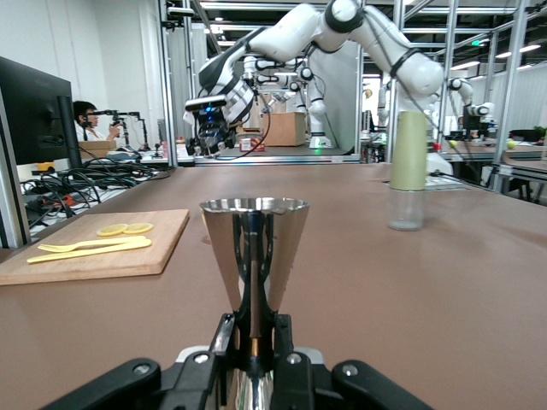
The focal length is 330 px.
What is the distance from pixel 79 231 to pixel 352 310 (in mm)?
551

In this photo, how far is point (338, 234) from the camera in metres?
0.652

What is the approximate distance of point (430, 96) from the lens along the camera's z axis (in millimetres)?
1005

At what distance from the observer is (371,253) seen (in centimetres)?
55.3

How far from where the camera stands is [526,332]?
336 mm

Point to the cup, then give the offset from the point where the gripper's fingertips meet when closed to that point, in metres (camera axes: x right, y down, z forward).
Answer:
(254,248), offset (0.002, -0.048, -0.043)

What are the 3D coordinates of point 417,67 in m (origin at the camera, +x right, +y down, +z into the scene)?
(0.404, -0.406, 0.942)

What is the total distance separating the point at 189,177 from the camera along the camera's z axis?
1462mm

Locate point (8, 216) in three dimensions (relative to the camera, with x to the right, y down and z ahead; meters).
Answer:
(-0.464, 0.014, 0.567)

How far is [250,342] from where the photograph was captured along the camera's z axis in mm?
136

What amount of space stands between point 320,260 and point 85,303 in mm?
335

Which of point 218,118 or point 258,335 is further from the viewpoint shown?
point 218,118

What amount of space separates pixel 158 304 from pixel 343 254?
0.298m

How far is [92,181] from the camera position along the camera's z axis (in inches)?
46.63

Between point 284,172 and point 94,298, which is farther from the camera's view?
point 284,172

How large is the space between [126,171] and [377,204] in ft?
3.720

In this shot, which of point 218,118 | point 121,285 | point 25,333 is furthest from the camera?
point 218,118

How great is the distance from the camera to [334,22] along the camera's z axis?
2.808 ft
